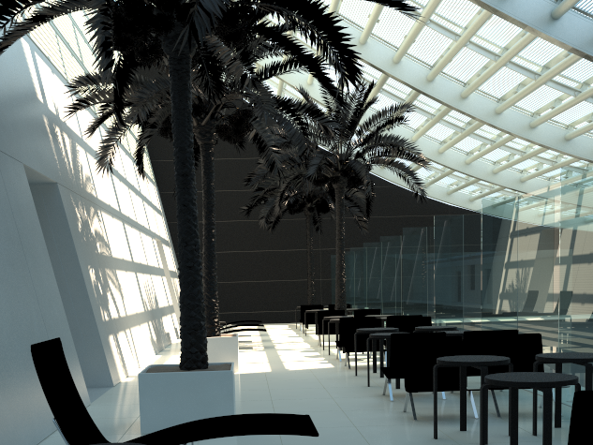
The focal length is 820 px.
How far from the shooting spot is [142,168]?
645 inches

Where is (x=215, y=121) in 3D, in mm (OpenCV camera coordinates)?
(-1428, -1737, 14965)

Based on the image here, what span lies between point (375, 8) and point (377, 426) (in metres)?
12.7

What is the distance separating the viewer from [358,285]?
25.7 meters

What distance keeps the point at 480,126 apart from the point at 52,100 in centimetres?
1262

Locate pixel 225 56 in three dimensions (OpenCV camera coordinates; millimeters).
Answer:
(-926, -2085, 11104)

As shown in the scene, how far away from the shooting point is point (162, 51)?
1002 cm

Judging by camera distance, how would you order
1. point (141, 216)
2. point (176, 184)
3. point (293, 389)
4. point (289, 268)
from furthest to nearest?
1. point (289, 268)
2. point (141, 216)
3. point (293, 389)
4. point (176, 184)

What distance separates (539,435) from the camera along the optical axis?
7.80 metres

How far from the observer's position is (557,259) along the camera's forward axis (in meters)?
10.1

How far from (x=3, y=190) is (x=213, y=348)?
5886 mm

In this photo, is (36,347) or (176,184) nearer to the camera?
(36,347)

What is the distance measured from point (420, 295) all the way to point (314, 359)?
2.60m

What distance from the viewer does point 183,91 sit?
921cm

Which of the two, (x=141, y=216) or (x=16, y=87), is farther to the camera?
(x=141, y=216)

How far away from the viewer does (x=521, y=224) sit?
37.7ft

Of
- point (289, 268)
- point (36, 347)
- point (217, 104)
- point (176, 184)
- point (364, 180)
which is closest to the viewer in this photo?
point (36, 347)

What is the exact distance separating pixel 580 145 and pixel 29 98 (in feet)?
47.5

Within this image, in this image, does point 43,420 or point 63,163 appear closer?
point 43,420

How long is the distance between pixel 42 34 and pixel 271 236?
19.0 m

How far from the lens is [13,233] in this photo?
938cm

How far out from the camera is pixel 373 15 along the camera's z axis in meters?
19.6

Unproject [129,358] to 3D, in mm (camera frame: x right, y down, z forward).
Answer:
(-3106, 2493, 14947)
